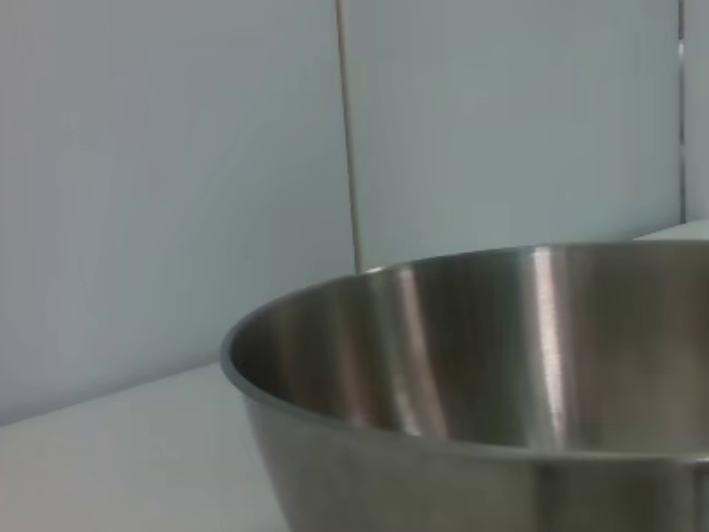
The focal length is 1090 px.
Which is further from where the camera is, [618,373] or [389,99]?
[389,99]

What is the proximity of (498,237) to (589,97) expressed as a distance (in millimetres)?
148

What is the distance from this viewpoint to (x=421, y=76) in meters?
0.726

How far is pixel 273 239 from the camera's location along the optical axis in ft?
2.144

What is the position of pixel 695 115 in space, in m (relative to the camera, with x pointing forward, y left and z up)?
(0.943, -0.293, 0.129)

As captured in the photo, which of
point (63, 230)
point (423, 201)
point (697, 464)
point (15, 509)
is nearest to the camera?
point (697, 464)

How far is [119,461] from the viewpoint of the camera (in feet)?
1.571

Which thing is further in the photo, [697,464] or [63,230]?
[63,230]

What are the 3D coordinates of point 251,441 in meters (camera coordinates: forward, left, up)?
(0.489, 0.046, -0.079)

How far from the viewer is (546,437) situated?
37.6 centimetres

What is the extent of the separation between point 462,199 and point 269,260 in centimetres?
17.5

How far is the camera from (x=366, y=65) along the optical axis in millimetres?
691

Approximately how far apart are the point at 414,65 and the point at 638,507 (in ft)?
1.830

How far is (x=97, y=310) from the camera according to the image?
0.580 meters

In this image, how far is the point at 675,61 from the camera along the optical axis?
0.933m

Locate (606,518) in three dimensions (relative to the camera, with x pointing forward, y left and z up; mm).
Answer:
(192, -44, -45)

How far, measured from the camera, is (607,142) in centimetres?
87.6

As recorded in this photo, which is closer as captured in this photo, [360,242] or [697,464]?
[697,464]

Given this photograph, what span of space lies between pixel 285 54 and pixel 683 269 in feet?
1.100

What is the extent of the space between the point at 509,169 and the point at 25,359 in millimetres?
387

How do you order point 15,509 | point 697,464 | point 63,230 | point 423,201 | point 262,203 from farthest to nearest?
1. point 423,201
2. point 262,203
3. point 63,230
4. point 15,509
5. point 697,464

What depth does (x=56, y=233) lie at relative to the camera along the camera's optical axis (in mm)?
560

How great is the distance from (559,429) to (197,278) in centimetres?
29.5
